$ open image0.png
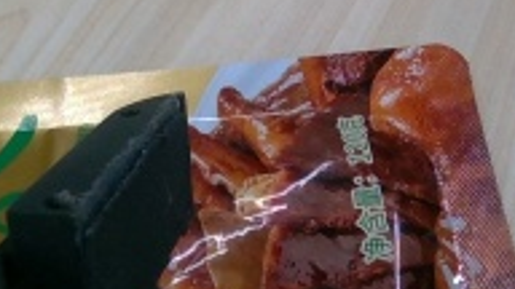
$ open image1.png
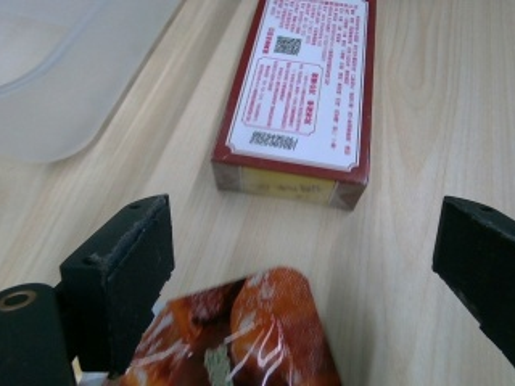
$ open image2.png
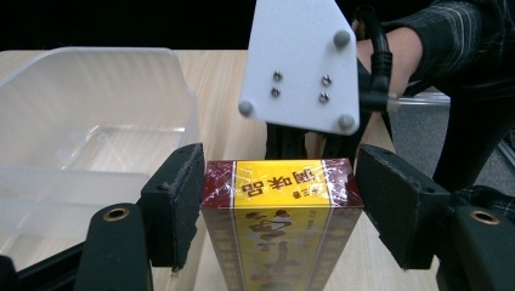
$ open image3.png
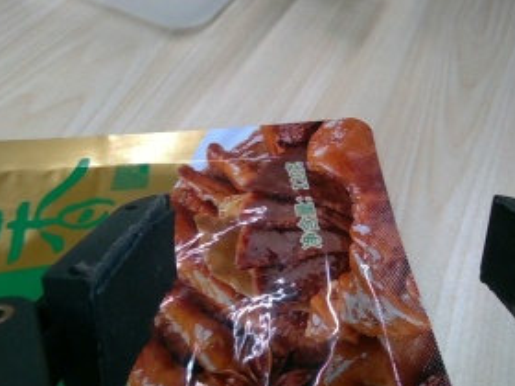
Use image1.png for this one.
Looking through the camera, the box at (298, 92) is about 6 inches away.
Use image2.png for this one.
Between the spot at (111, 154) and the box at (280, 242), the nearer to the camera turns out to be the box at (280, 242).
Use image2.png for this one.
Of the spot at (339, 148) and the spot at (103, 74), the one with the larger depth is the spot at (103, 74).
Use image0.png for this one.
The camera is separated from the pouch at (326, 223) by 6 inches.
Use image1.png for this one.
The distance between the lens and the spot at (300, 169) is 5 inches.
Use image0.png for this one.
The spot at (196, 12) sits 7 inches from the camera.
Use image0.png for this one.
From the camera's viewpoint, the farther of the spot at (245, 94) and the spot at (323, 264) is the spot at (245, 94).
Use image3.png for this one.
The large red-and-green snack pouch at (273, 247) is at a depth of 6 inches.
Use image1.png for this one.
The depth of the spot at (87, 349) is 3 inches.
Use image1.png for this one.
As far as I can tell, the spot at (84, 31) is 5 inches from the camera.
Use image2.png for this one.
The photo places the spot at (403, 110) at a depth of 53 inches.
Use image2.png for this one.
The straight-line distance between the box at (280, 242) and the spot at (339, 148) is 3 inches.
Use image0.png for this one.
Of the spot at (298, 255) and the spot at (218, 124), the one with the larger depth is the spot at (218, 124).
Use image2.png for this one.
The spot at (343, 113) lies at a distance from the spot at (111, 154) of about 10 inches.
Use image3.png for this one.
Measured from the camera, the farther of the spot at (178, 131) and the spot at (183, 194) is the spot at (178, 131).
